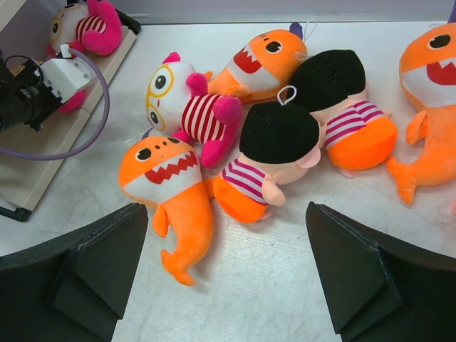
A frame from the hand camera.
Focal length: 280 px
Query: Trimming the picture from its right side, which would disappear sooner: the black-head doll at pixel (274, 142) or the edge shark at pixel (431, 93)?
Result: the edge shark
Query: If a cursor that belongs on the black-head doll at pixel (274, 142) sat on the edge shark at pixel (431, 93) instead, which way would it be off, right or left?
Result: right
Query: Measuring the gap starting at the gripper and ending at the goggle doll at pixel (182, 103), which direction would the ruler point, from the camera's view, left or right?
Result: left
